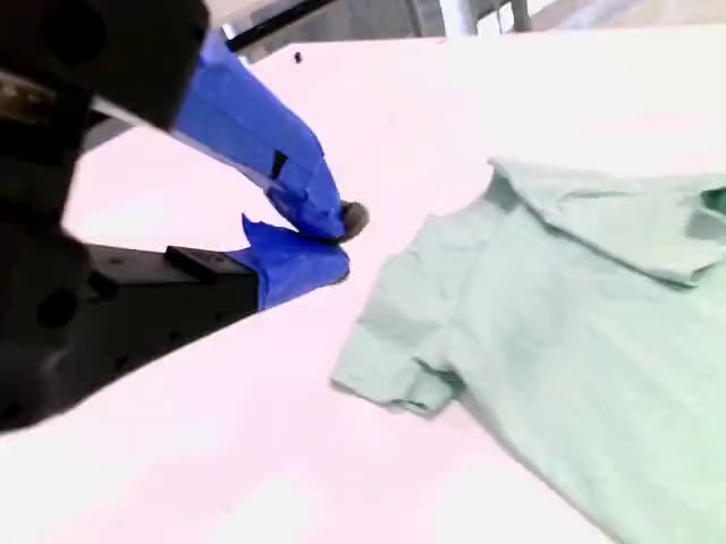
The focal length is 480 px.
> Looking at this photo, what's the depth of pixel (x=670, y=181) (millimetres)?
~240 mm
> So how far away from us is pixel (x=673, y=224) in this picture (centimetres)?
~22.2 cm
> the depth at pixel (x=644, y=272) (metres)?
~0.211 m
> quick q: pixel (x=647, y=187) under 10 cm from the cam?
No
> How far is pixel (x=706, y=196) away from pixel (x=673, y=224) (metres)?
~0.022 m
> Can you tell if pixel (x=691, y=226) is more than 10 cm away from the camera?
Yes
